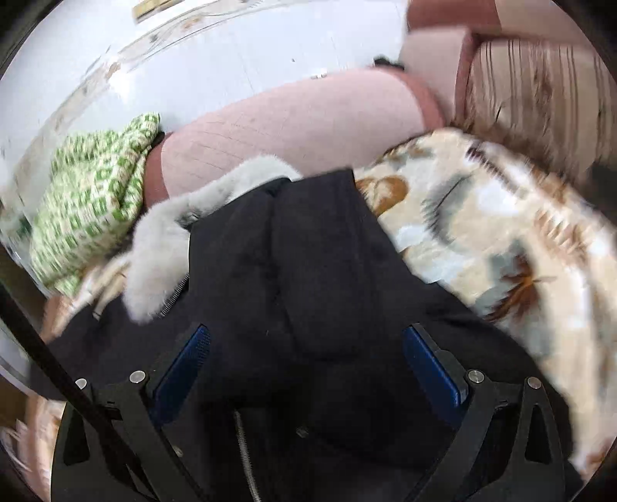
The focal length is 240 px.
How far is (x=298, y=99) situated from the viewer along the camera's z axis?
1.470ft

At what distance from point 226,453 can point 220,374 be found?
79 mm

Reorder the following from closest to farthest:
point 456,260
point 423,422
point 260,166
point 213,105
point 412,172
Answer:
point 423,422 → point 456,260 → point 260,166 → point 412,172 → point 213,105

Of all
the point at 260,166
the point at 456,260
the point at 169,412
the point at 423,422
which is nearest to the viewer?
the point at 169,412

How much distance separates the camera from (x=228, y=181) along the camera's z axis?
37.3cm

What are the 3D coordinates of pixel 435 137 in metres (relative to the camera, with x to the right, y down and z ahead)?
(0.317, -0.299, 0.471)

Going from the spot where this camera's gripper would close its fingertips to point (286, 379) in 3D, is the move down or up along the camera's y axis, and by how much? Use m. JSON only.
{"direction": "down", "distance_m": 0.061}

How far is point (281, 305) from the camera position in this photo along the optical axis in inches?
7.60

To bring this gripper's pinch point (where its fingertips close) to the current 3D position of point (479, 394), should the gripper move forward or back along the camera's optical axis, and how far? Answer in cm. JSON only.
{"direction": "back", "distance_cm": 7.8}

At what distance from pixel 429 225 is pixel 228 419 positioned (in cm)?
33.2

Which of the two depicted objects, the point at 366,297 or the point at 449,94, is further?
the point at 449,94

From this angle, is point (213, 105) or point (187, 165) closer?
point (187, 165)

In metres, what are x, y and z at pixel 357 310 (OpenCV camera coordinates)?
(0.040, 0.042, 0.185)

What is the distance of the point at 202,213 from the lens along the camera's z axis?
1.287 feet

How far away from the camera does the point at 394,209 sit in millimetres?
340

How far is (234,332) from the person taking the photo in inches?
7.11

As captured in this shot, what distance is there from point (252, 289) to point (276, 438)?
0.417 feet

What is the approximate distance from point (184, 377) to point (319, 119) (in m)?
0.512

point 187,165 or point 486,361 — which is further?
point 187,165

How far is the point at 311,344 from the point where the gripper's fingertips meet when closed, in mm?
57

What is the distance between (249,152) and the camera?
17.56 inches

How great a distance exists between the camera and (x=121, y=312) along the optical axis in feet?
0.994

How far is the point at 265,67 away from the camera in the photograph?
0.550 m

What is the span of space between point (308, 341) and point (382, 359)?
62 millimetres

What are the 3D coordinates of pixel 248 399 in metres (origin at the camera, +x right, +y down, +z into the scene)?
(-0.049, 0.116, 0.167)

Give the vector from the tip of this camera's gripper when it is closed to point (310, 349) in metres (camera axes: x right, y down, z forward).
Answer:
(0.002, 0.036, 0.047)

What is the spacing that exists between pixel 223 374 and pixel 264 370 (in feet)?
0.114
